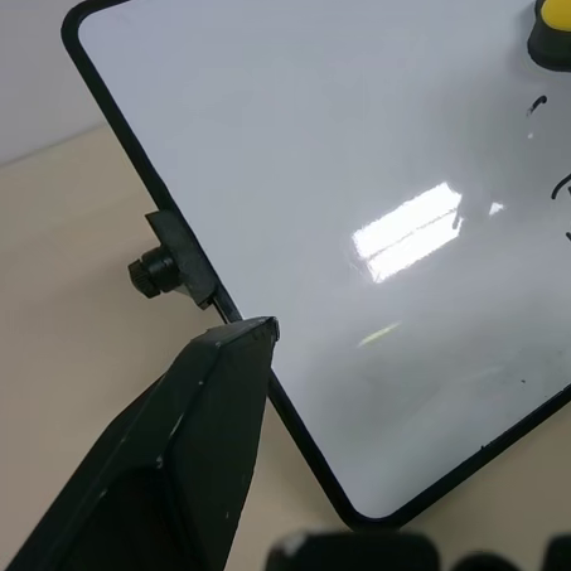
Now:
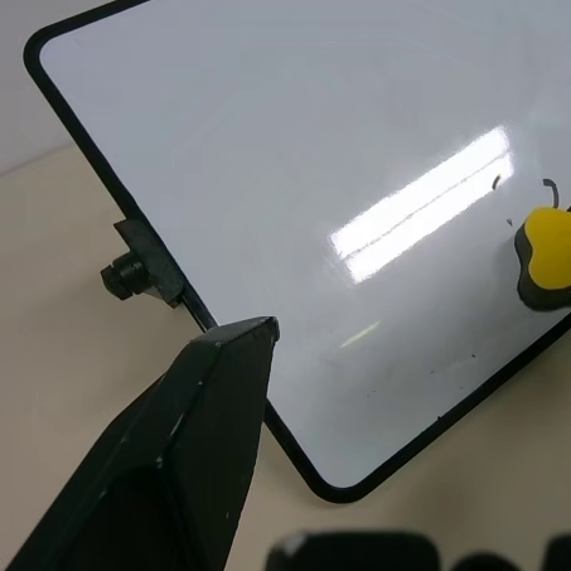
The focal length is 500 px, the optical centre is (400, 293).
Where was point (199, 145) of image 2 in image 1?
[240, 135]
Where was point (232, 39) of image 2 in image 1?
[281, 23]
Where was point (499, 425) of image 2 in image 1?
[547, 459]
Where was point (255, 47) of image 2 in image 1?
[305, 32]
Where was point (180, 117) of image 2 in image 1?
[222, 104]
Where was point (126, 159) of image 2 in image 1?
[162, 145]
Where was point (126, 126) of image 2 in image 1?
[164, 110]
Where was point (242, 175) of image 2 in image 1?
[284, 170]
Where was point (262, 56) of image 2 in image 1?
[313, 42]
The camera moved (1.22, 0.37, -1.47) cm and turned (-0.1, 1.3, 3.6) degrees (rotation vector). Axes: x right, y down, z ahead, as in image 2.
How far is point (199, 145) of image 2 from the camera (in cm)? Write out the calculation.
Same point in image 1: (240, 135)
Lens distortion: small
With the camera's turn undone = (240, 135) rotated by (0.1, -1.3, -3.6) degrees = (218, 144)
Disparity in x = 218 - 199 = 19 px
Pixels from centre = 218 - 400 = -182 px
Depth = (focal length * move right - pixels from centre * move ahead) / disparity = (500 * 1.22 - (-182) * (-1.47)) / 19 = (610 - 267.54) / 19 = 342.46 / 19 = 18.0 cm
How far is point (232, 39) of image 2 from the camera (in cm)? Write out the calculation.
Same point in image 1: (281, 23)
Lens distortion: small
With the camera's turn undone = (281, 23) rotated by (0.1, -1.3, -3.6) degrees = (252, 29)
Disparity in x = 252 - 232 = 20 px
Pixels from centre = 252 - 400 = -148 px
Depth = (focal length * move right - pixels from centre * move ahead) / disparity = (500 * 1.22 - (-148) * (-1.47)) / 20 = (610 - 217.56) / 20 = 392.44 / 20 = 19.6 cm
